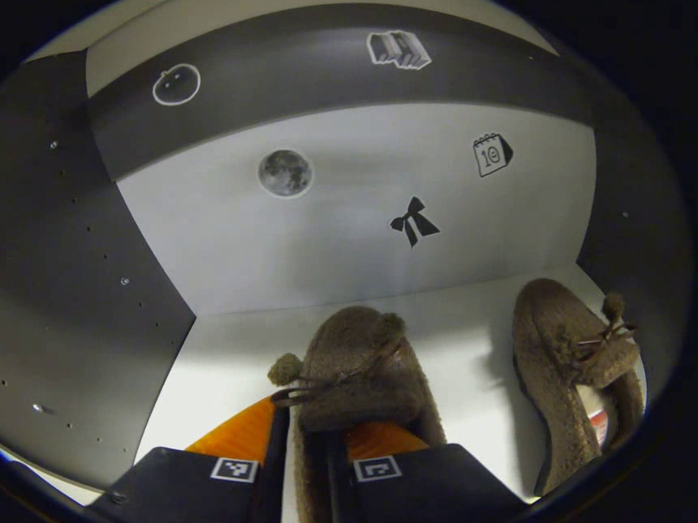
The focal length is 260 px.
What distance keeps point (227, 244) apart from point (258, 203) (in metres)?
0.05

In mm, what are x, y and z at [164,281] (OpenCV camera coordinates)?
(-191, 23, 220)

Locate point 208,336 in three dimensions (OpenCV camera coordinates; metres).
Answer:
(-0.149, 0.093, 0.239)

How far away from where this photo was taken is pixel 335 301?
25.9 cm

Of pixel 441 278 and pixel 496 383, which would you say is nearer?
pixel 496 383

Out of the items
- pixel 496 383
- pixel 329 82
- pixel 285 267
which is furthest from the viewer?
pixel 285 267

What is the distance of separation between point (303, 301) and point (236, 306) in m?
0.07

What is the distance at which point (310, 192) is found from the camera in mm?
190

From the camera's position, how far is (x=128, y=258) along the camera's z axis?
17.3cm

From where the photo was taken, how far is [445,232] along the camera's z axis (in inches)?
8.60

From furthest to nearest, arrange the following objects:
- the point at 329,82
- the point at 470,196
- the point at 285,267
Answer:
the point at 285,267 → the point at 470,196 → the point at 329,82

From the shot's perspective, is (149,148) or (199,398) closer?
(149,148)

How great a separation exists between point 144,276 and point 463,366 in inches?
11.90

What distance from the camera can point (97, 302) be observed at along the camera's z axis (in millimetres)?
128

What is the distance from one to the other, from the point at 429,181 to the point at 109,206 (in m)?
0.28

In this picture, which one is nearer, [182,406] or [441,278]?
[182,406]

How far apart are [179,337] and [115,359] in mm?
97

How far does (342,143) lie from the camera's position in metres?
0.17

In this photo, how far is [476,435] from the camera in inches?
5.02

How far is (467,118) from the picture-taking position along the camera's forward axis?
15.8 centimetres

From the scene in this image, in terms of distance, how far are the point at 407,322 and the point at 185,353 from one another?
0.762 ft

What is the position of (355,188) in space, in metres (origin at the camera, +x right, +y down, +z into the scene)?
(0.007, -0.063, 0.191)

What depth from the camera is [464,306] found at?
0.784ft
